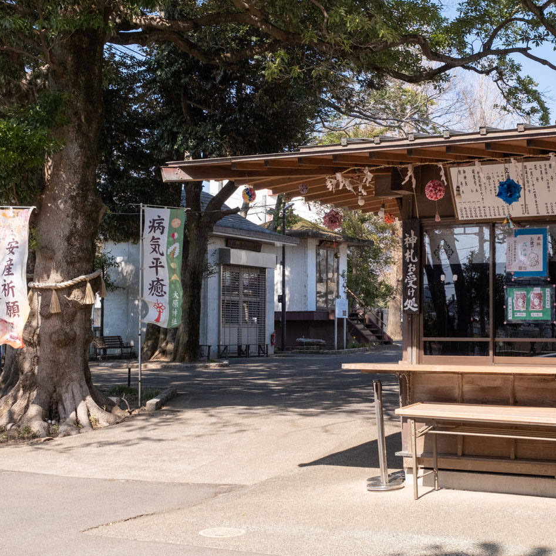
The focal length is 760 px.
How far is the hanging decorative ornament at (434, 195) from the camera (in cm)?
733.2
